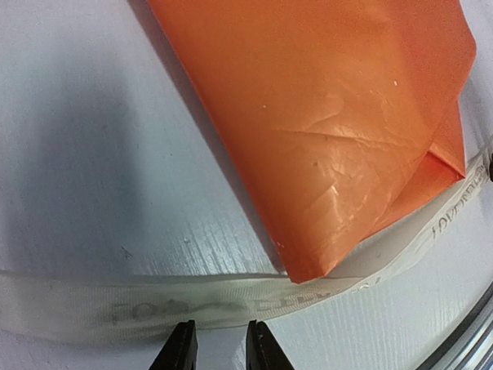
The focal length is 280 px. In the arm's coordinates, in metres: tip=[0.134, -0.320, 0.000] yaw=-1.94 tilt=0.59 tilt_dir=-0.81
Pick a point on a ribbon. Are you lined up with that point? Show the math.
Ribbon: pixel (175, 304)
Where the gripper would land: (221, 326)
Offset right in the picture ≈ -0.017 m
Offset up in the picture ≈ 0.011 m
Picture right, in the arm's axes = (cos(yaw), sin(yaw)) = (cos(-1.94), sin(-1.94)) = (-0.361, -0.933)
Picture up, in the arm's axes = (-sin(yaw), cos(yaw)) = (0.933, -0.361)
Move = offset right · picture right + offset up · picture up = -0.017 · (-0.361, -0.933) + 0.011 · (0.933, -0.361) = (0.016, 0.012) m
Goal = tip + move = (0.134, -0.320) + (0.016, 0.012) = (0.150, -0.308) m
Length of the move = √(0.016² + 0.012²) = 0.02000 m
Lined up (within 0.02 m)? 0.02000 ≥ 0.02, so no
